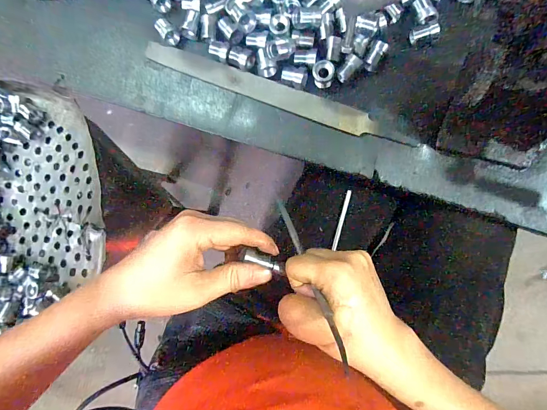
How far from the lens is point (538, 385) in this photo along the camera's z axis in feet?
2.877

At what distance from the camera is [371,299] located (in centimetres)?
24.1

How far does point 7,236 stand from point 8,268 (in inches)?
1.93

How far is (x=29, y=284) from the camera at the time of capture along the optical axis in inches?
16.10

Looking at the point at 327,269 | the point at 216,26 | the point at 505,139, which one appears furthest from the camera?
the point at 216,26

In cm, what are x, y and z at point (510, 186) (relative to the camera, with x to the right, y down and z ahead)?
(22.1, -1.7, 30.5)

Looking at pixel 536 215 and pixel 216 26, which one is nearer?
pixel 536 215

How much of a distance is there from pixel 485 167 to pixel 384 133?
0.324 feet

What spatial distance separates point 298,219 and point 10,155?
404 mm

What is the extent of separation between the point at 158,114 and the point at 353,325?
0.292m

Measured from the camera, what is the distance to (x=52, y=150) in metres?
0.446

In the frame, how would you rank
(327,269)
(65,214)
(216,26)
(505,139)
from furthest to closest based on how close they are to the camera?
(65,214)
(216,26)
(505,139)
(327,269)

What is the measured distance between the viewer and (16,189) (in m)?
0.454

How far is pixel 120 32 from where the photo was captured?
0.364 m

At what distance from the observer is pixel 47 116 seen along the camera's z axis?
0.444m

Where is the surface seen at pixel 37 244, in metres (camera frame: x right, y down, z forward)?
(-0.315, 0.053, 0.438)

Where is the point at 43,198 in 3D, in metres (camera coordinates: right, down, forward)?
(-0.312, -0.008, 0.445)

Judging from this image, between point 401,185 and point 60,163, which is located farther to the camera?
point 60,163

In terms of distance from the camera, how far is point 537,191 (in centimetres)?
29.9

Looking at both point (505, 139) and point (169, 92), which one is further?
point (169, 92)

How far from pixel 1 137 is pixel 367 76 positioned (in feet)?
1.552

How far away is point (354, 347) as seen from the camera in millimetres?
232

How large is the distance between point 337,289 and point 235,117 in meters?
0.211
